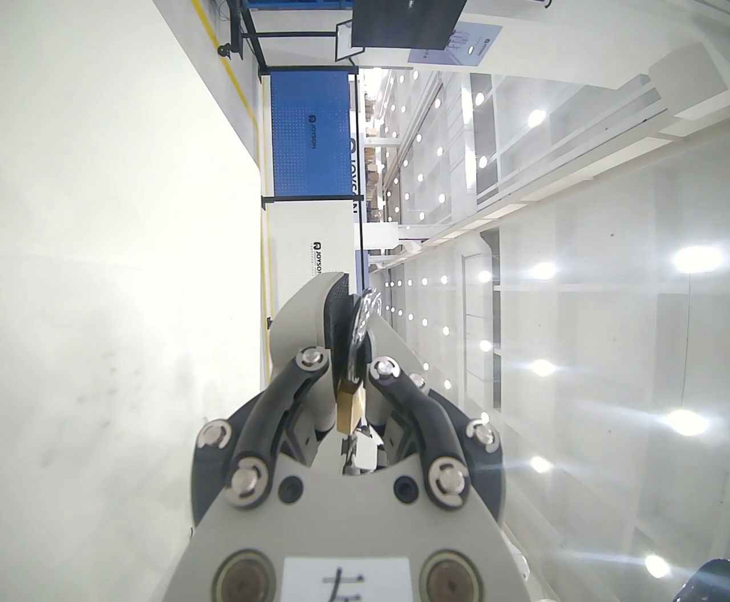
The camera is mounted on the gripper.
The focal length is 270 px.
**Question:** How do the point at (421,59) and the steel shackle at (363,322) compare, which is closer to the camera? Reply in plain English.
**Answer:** The steel shackle at (363,322) is nearer.

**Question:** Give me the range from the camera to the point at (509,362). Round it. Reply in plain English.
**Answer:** The point at (509,362) sits about 16 feet away.

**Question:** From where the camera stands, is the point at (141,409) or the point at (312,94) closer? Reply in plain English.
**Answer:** The point at (141,409), I think.

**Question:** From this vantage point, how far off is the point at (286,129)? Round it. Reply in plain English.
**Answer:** 9 feet from the camera.

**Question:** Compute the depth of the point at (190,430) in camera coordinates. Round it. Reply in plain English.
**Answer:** 1 foot from the camera.

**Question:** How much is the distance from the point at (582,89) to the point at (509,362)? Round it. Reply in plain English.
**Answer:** My estimate is 14 feet.

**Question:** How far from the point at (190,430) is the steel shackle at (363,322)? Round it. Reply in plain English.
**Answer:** ~1 foot

